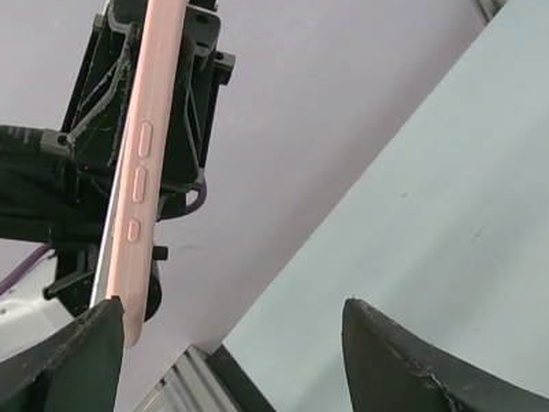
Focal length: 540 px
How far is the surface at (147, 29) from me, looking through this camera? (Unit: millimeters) 173 millimeters.
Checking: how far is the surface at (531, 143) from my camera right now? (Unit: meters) The camera is 0.654 meters from the surface at (531, 143).
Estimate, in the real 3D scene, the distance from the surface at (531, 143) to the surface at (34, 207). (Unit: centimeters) They're about 56.2 centimeters apart.
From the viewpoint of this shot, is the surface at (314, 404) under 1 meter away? yes
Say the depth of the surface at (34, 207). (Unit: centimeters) Estimated at 32.4 centimeters.
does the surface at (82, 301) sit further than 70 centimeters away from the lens no
